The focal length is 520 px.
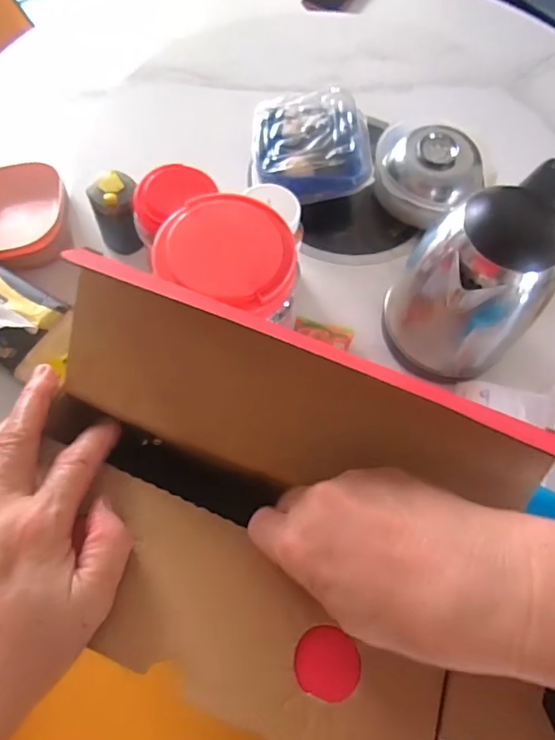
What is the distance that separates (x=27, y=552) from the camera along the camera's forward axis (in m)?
0.238

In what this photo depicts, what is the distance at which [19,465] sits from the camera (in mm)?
264

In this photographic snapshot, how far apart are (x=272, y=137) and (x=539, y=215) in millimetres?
362

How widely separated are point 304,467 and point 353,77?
2.434ft

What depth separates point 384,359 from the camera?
0.613 meters

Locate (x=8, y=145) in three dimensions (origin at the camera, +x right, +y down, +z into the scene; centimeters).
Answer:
(-38.6, -32.3, 74.2)

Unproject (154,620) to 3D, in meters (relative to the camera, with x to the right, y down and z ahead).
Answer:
(-0.061, 0.125, 0.257)

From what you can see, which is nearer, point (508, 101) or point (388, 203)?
point (388, 203)

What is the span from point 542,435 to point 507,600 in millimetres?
87

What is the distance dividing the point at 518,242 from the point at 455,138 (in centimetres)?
30.7

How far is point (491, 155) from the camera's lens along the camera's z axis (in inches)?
28.29

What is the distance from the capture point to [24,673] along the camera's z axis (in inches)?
8.72

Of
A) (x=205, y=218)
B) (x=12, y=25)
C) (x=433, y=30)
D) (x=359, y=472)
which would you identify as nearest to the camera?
(x=359, y=472)

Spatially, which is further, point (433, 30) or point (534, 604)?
point (433, 30)

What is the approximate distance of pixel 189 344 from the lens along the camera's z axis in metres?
0.277

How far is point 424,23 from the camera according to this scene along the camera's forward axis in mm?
929

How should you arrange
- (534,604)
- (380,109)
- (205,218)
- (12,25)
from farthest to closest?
(12,25) > (380,109) > (205,218) > (534,604)

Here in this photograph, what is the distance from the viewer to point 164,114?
2.554ft

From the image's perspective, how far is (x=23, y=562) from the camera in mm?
236

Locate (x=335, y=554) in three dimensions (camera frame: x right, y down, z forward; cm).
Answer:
(2.3, 7.3, 20.5)

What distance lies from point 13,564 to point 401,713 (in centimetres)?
19.8

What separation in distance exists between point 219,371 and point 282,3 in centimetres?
95.0

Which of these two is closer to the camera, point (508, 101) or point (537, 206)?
point (537, 206)
